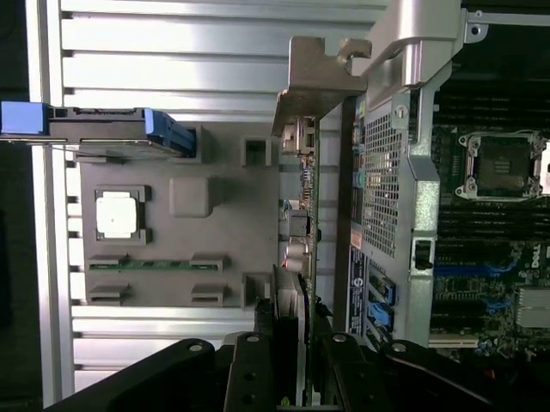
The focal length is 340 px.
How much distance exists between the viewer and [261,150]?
0.360 meters

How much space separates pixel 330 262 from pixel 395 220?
155 mm

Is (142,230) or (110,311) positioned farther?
(110,311)

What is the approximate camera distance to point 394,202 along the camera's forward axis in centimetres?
25.4

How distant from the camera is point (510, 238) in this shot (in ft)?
1.229

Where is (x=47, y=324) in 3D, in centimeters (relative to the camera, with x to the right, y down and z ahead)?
(-26.5, 13.5, 39.2)

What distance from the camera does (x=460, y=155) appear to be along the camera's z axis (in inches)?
14.44

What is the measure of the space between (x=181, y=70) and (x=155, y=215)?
0.163m

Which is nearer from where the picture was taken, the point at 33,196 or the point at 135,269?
the point at 135,269

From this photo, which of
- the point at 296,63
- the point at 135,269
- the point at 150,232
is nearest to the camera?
the point at 296,63

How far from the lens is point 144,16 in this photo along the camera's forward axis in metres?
0.364

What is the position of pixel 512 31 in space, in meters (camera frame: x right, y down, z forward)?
(0.159, -0.119, 0.223)

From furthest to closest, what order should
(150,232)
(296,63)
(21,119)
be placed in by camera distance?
1. (150,232)
2. (21,119)
3. (296,63)

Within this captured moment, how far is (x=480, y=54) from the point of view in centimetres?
28.1

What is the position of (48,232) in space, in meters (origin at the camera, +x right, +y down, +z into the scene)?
(-0.257, 0.025, 0.381)

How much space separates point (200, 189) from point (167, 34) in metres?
0.228

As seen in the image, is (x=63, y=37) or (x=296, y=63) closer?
(x=296, y=63)

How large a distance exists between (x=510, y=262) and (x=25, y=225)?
1.464 meters

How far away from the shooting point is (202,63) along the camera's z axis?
14.53 inches

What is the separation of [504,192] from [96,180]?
450 mm

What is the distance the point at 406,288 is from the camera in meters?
0.226

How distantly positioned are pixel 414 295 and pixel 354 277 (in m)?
0.155

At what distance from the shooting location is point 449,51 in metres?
0.213
